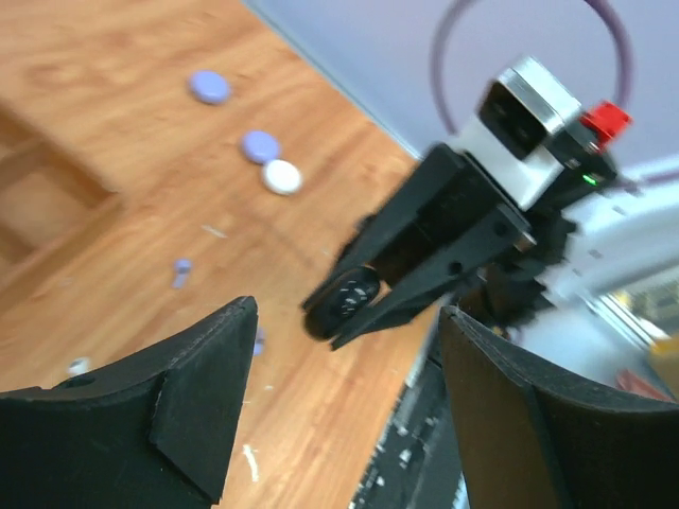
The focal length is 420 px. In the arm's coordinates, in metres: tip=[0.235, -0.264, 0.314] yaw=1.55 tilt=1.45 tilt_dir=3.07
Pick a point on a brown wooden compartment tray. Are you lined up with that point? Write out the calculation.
Brown wooden compartment tray: pixel (57, 206)
Spot straight below the gripper: (197, 433)
Offset right in the image ≈ -0.178 m
Offset up in the image ≈ 0.188 m
Image right, in the arm's axes = (cos(yaw), sin(yaw)) = (cos(1.55), sin(1.55)) = (0.021, 1.000)
Image up, in the arm's axes = (-sin(yaw), cos(yaw)) = (-1.000, 0.021)
Move = offset right * image right + offset up * image up = -0.178 * (0.021, 1.000) + 0.188 * (-1.000, 0.021) = (-0.192, -0.174) m
Target = tip + move = (0.235, -0.264) + (-0.192, -0.174) = (0.043, -0.438) m
Distance to move = sqrt((-0.192)^2 + (-0.174)^2) = 0.259 m
Lined up (within 0.02 m)? 0.259 >= 0.02, so no
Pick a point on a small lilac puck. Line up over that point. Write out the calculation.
Small lilac puck: pixel (260, 145)
Spot straight below the gripper: (197, 433)
Offset right in the image ≈ 0.002 m
Offset up in the image ≈ 0.354 m
Image right, in the arm's axes = (cos(yaw), sin(yaw)) = (cos(1.55), sin(1.55)) = (0.021, 1.000)
Image up, in the arm's axes = (-sin(yaw), cos(yaw)) = (-1.000, 0.021)
Move = offset right * image right + offset up * image up = 0.002 * (0.021, 1.000) + 0.354 * (-1.000, 0.021) = (-0.354, 0.009) m
Target = tip + move = (0.235, -0.264) + (-0.354, 0.009) = (-0.119, -0.255) m
Distance to move = sqrt((-0.354)^2 + 0.009^2) = 0.354 m
Lined up to begin with (within 0.02 m)? 0.354 >= 0.02, so no
